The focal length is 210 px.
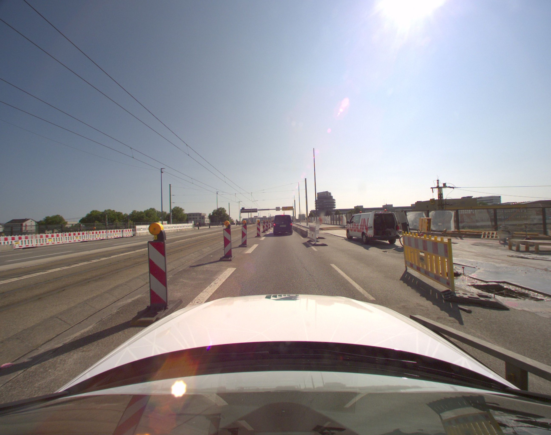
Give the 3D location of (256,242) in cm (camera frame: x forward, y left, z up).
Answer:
(1373, 152, -172)

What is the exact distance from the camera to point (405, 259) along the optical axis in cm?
594

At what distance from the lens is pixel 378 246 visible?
38.8ft

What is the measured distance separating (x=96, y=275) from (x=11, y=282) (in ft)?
5.80

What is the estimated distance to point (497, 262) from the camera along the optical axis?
7.32 metres

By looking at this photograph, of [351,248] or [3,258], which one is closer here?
[351,248]

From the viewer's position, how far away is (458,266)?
6.81 m

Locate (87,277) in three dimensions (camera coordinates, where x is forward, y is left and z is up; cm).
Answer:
(551, 513, -162)

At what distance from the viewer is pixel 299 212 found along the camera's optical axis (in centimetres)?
6064

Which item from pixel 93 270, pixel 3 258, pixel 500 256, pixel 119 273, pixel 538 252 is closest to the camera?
pixel 119 273

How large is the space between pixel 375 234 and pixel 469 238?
266 inches

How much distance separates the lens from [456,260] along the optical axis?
24.9 feet

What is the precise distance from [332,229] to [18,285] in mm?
26450

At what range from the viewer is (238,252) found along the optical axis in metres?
9.62

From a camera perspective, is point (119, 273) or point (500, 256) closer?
point (119, 273)

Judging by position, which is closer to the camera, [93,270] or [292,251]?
[93,270]

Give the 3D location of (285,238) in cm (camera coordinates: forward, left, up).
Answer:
(1645, -52, -173)

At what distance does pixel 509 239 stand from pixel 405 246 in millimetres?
13064

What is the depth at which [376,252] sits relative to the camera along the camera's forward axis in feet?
29.5

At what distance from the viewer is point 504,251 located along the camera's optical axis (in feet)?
32.8

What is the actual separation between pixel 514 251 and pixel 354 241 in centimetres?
745

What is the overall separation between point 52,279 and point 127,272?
174 centimetres

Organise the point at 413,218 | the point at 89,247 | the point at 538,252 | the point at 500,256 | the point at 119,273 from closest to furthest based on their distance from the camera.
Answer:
1. the point at 119,273
2. the point at 500,256
3. the point at 538,252
4. the point at 89,247
5. the point at 413,218
